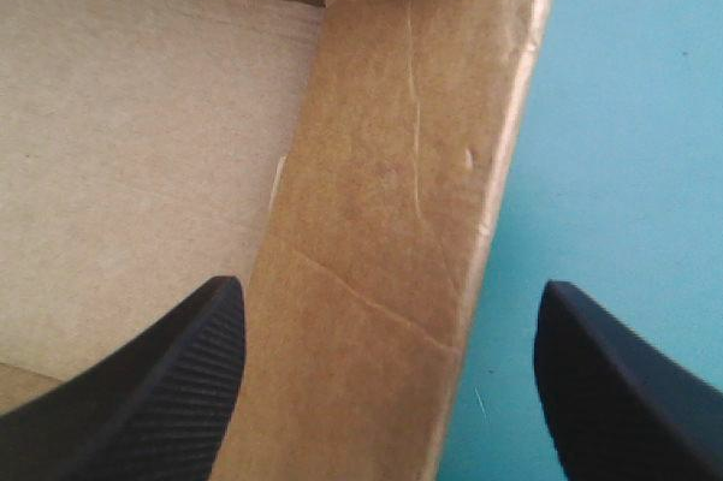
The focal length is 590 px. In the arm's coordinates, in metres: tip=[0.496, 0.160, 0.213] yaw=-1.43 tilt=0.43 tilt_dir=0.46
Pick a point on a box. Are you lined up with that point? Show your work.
Box: pixel (194, 45)
Spot straight below the gripper: (402, 300)
Gap right in the image ≈ -0.099 m
Gap up in the image ≈ 0.087 m
Image right, in the arm's axes = (cos(yaw), sin(yaw)) = (cos(-1.43), sin(-1.43)) = (0.140, -0.990)
Image up, in the arm's axes = (-sin(yaw), cos(yaw)) = (0.990, 0.140)
Move = gap right × image right + gap up × image up = -0.099 × (0.140, -0.990) + 0.087 × (0.990, 0.140) = (0.072, 0.110) m
Goal = tip + move = (0.496, 0.160) + (0.072, 0.110) = (0.568, 0.270) m
Length of the move = √(0.072² + 0.110²) = 0.131 m
Lined up (within 0.02 m)? 0.131 ≥ 0.02, so no
